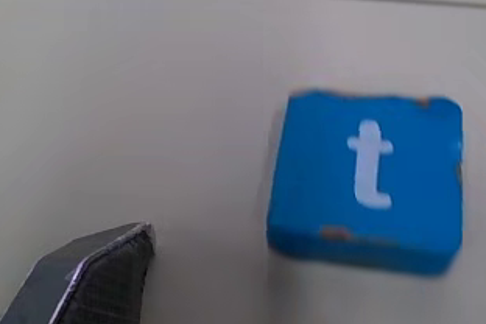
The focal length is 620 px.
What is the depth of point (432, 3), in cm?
13.9
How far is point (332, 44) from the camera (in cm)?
13.3
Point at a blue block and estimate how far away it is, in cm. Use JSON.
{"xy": [365, 193], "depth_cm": 10.0}
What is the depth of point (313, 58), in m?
0.13
